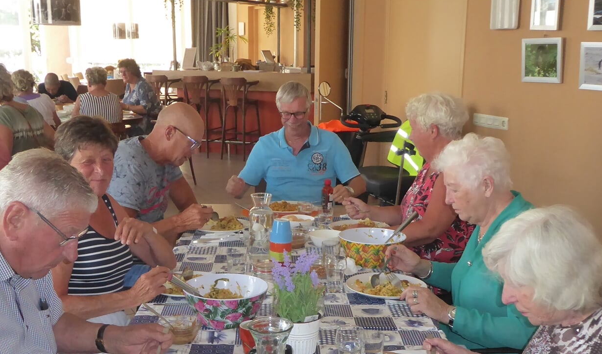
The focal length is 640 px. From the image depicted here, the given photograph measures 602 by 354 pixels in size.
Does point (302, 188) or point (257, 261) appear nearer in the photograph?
point (257, 261)

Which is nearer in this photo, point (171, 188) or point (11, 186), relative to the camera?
point (11, 186)

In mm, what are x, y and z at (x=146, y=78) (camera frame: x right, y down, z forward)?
(-2662, -1688, 11146)

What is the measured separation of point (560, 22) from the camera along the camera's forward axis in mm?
4653

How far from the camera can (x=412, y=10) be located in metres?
6.33

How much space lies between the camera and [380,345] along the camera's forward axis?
5.76 feet

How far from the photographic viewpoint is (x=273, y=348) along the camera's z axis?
1.32 meters

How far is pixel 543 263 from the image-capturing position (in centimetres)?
162

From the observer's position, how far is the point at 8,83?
5010mm

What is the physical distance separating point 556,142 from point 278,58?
9628mm

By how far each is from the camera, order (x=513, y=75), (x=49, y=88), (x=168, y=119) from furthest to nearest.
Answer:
(x=49, y=88), (x=513, y=75), (x=168, y=119)

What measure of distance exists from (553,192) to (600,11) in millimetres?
1317

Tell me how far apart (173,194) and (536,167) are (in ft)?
9.45

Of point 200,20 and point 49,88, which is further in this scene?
point 200,20

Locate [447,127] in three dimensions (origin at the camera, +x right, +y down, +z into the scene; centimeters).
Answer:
(77, -26, 345)

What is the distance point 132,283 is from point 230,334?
1.05m

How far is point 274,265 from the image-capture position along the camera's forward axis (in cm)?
227

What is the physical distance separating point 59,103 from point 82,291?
7613 mm

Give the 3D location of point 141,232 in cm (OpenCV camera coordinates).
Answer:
(-63, 22, 250)

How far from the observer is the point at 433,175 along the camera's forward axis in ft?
10.5

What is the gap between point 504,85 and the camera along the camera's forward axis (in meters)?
5.26

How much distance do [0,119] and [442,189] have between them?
3.51 metres

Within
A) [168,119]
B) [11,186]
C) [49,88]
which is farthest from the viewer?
[49,88]
